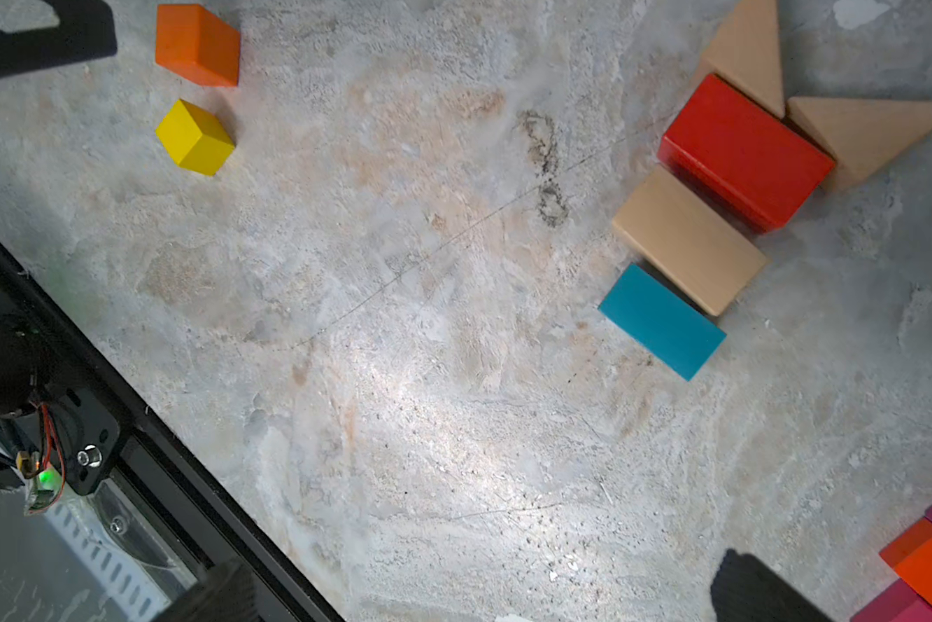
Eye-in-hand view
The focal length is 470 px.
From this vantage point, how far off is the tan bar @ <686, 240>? 19.9 centimetres.
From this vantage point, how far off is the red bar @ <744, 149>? 19.4 centimetres.
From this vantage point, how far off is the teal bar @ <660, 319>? 20.9 centimetres.
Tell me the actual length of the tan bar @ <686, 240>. 5.9 centimetres.
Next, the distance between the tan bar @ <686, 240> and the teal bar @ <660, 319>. 3.3 centimetres.
